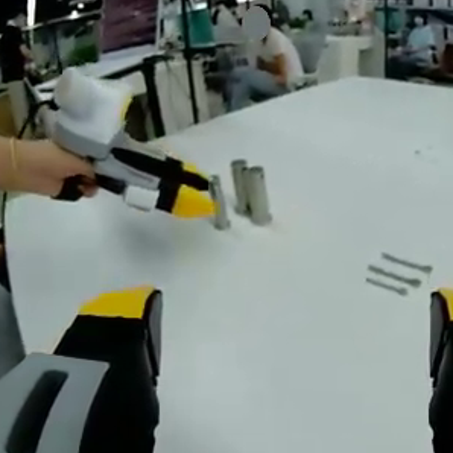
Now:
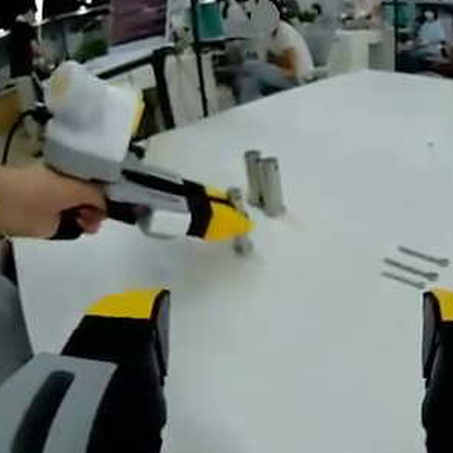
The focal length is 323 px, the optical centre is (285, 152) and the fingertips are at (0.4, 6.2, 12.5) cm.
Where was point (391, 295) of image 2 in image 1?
[377, 301]
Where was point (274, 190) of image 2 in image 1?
[260, 199]
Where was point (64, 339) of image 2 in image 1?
[57, 339]
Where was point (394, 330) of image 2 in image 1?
[378, 335]
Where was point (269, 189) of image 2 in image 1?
[256, 197]
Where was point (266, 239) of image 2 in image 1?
[253, 244]
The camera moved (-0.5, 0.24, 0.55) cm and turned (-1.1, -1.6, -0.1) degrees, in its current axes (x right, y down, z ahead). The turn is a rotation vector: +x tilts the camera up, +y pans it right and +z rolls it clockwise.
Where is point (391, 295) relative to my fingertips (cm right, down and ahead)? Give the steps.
In image 1: (377, 301)
Lens distortion: too large to triangulate
Depth by eye ~ 23.5 cm
Right of the camera ~ 8.7 cm
Down from the camera ~ 11.7 cm
From the fingertips = (right, down, depth) - fingertips = (8.7, 11.7, 23.5) - (0.4, 6.2, 12.5) = (8.3, 5.5, 11.0) cm
Between the fingers? no
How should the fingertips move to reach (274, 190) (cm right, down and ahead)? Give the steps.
In image 1: (260, 199)
Lens distortion: small
Without the rotation = (260, 199) rotated by (1.1, 1.6, 0.1) degrees = (269, 193)
Disparity in x = 269 - 274 = -5 px, too small to triangulate
Depth by eye ~ 34.7 cm
Right of the camera = (x - centre x) * depth / focal length = (274 - 285) * 34.7 / 323 = -1.2 cm
Down from the camera = (y - centre y) * depth / focal length = (190 - 152) * 34.7 / 323 = 4.1 cm
From the fingertips = (right, down, depth) - fingertips = (-1.2, 4.1, 34.7) - (0.4, 6.2, 12.5) = (-1.6, -2.1, 22.2) cm
Between the fingers? no
